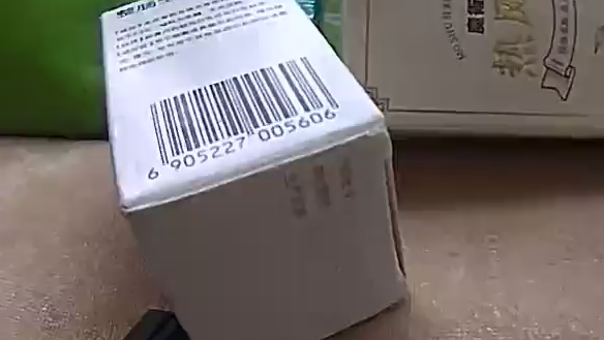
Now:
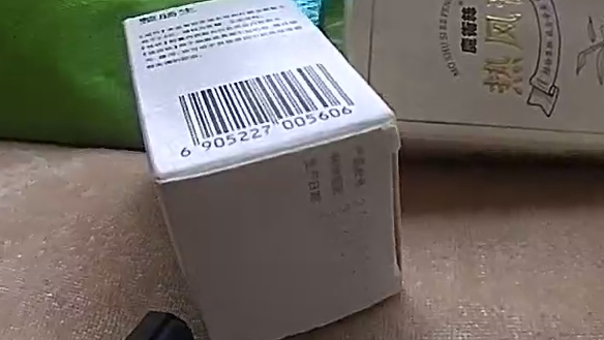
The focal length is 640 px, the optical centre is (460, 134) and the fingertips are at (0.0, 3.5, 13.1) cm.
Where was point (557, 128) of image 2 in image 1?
[575, 112]
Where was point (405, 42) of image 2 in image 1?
[405, 24]
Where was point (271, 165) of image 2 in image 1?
[247, 184]
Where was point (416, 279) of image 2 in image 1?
[423, 280]
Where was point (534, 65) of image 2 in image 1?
[547, 44]
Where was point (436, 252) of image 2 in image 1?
[445, 249]
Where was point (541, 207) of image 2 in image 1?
[559, 194]
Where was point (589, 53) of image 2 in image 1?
out of view
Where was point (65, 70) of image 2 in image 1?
[55, 63]
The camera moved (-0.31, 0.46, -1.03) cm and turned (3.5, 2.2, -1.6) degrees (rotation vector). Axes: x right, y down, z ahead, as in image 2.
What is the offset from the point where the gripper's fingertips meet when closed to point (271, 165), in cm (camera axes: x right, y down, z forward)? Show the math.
Match in image 1: (247, 184)
Lens distortion: small
Without the rotation = (247, 184) rotated by (-3.5, -2.2, 1.6) degrees = (216, 218)
Shift in x = 216 - 271 = -55 px
Pixels from centre = 216 - 460 = -244 px
Depth = (focal length * move right - pixels from centre * move ahead) / shift = (640 * (-0.31) - (-244) * (-1.03)) / (-55) = (-198.4 - 251.32) / (-55) = -449.72 / (-55) = 8.2 cm
Right of the camera = (x - centre x) * depth / focal length = (271 - 460) * 8.2 / 640 = -2.4 cm
Down from the camera = (y - centre y) * depth / focal length = (165 - 134) * 8.2 / 640 = 0.4 cm
Offset = (right, down, depth) - fingertips = (-2.4, 0.4, 8.2) - (0.0, 3.5, 13.1) = (-2.4, -3.1, -4.9) cm
Between the fingers? no
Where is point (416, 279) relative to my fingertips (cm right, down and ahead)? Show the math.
Match in image 1: (423, 280)
Lens distortion: small
Without the rotation = (423, 280) rotated by (-3.5, -2.2, 1.6) degrees = (393, 321)
Shift in y = 321 - 279 = 42 px
Pixels from centre = 321 - 134 = 187 px
Depth = (focal length * move down - pixels from centre * move ahead) / shift = (640 * 0.46 - 187 * (-1.03)) / 42 = (294.4 - (-192.61)) / 42 = 487.01 / 42 = 11.6 cm
Right of the camera = (x - centre x) * depth / focal length = (416 - 460) * 11.6 / 640 = -0.8 cm
Down from the camera = (y - centre y) * depth / focal length = (279 - 134) * 11.6 / 640 = 2.6 cm
Offset = (right, down, depth) - fingertips = (-0.8, 2.6, 11.6) - (0.0, 3.5, 13.1) = (-0.8, -0.9, -1.5) cm
Between the fingers? maybe
